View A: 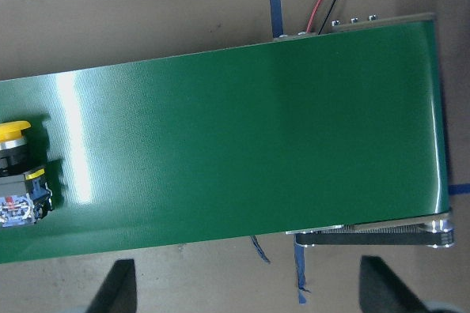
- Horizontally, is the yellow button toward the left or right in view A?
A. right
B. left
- B
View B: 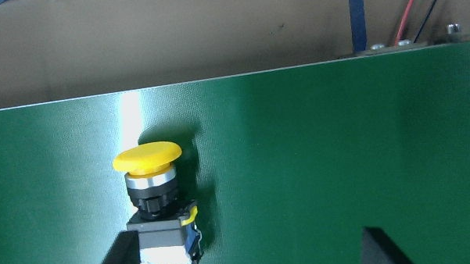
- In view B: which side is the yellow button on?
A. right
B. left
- B
